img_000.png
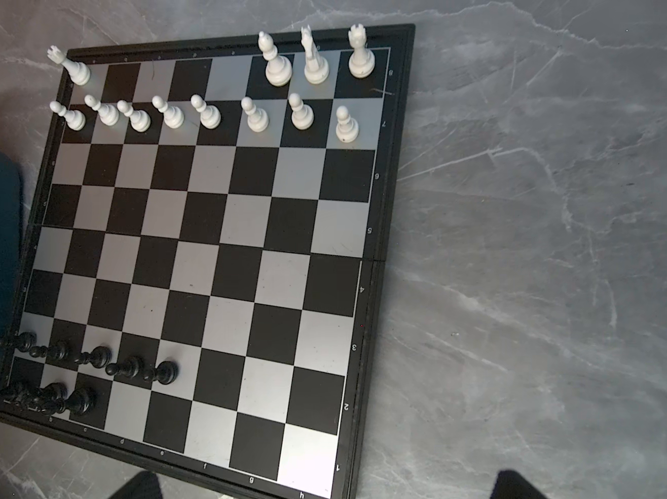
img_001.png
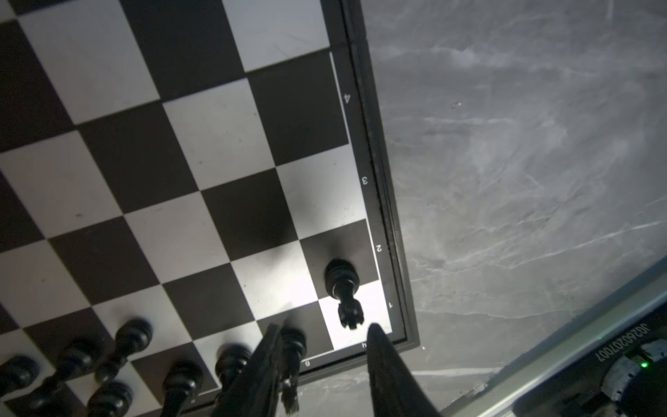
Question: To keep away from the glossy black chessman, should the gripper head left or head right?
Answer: right

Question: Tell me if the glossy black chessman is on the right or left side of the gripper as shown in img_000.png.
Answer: left

